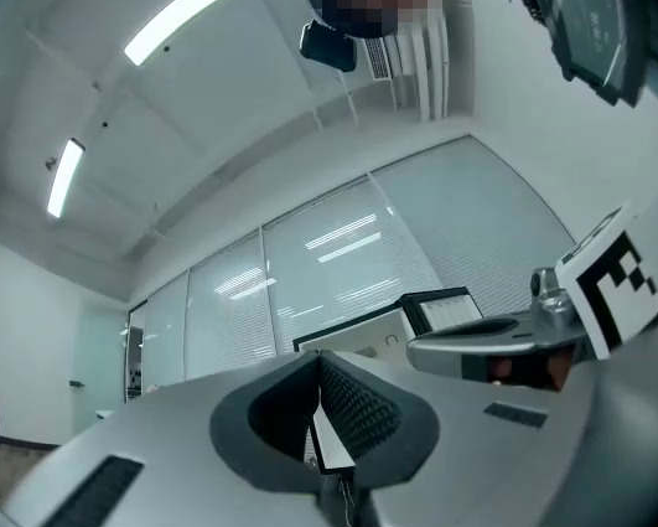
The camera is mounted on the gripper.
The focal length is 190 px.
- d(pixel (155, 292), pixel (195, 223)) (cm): 114
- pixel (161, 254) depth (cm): 215
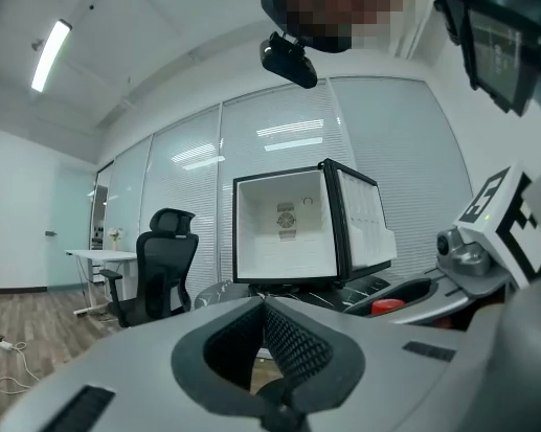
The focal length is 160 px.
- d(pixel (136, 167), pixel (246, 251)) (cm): 213
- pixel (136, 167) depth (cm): 168
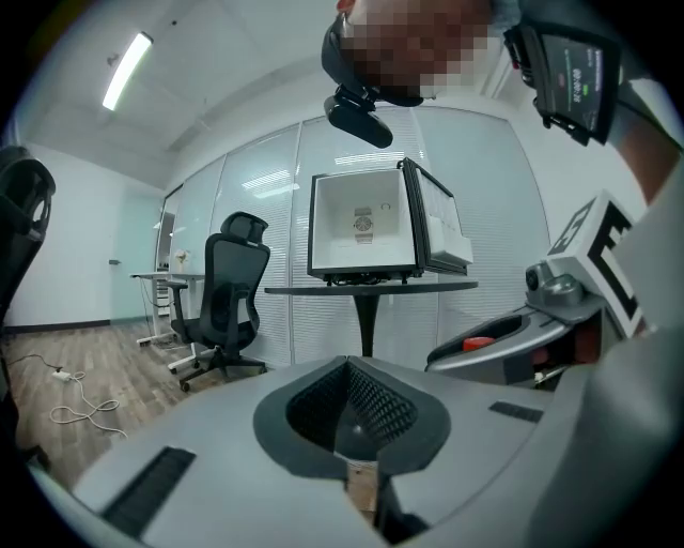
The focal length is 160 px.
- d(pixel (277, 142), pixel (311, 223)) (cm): 147
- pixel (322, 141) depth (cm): 120
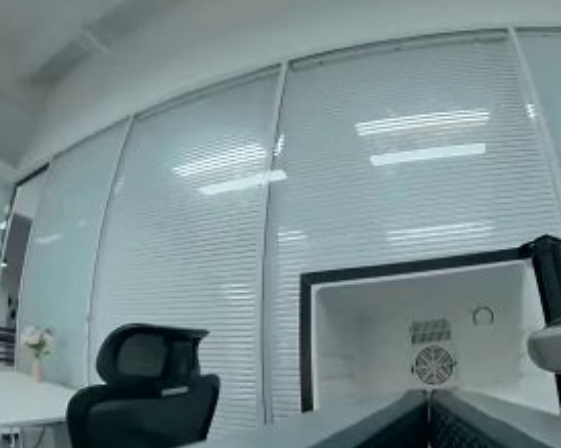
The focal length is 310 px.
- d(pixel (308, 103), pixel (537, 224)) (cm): 106
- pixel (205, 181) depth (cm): 149
